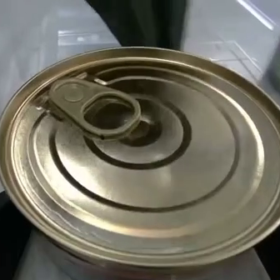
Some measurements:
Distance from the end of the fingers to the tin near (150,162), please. 1.3 inches
